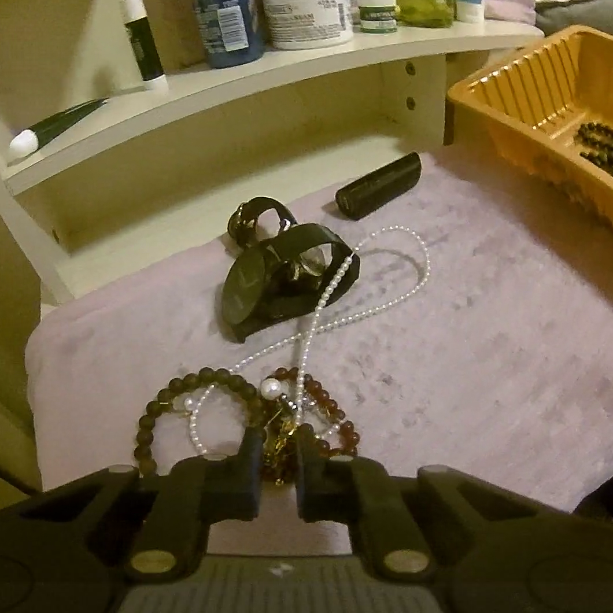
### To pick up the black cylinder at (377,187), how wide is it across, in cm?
roughly 2.3 cm

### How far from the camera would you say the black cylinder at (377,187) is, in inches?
roughly 10.4 in

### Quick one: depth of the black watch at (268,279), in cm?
roughly 20.0 cm

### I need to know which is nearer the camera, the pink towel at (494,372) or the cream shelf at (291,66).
the pink towel

